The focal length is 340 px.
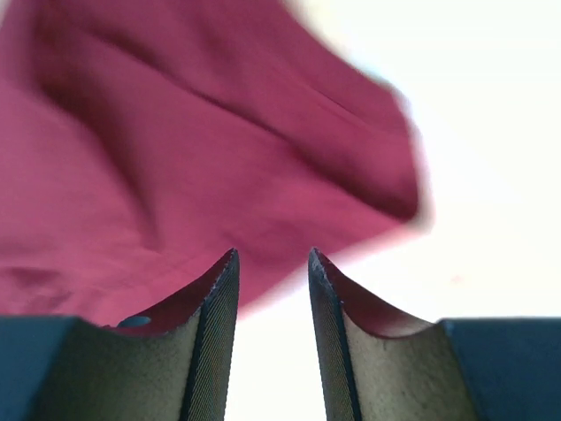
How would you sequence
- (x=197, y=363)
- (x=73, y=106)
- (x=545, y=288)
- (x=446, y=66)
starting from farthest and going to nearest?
(x=545, y=288)
(x=73, y=106)
(x=446, y=66)
(x=197, y=363)

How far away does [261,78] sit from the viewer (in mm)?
185

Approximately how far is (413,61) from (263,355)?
0.275 m

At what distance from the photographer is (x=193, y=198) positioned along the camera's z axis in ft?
0.762

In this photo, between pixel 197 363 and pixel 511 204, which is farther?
pixel 511 204

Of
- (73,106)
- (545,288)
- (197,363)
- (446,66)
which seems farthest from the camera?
(545,288)

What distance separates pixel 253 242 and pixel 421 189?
119 millimetres

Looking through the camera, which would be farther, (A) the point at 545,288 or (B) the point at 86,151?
(A) the point at 545,288

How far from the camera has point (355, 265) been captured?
0.253 m

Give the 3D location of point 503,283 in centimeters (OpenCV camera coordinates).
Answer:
(16.0, 5.3, 24.6)

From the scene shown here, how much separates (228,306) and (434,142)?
154mm

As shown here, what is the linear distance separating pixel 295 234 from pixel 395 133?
9.5 cm

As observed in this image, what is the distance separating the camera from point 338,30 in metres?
0.172

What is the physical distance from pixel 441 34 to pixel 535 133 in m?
0.078

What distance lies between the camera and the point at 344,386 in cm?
6.8

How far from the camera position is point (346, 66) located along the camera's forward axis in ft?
0.581

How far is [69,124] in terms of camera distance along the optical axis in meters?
0.206

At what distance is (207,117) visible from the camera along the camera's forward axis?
0.198 metres

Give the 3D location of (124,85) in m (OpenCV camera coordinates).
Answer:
(-0.088, -0.071, 0.191)

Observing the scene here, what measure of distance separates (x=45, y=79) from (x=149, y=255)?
0.136m

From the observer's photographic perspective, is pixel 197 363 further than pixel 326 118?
No

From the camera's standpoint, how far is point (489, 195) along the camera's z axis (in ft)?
0.692

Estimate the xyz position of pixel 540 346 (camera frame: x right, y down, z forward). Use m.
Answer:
(0.024, 0.013, 0.032)
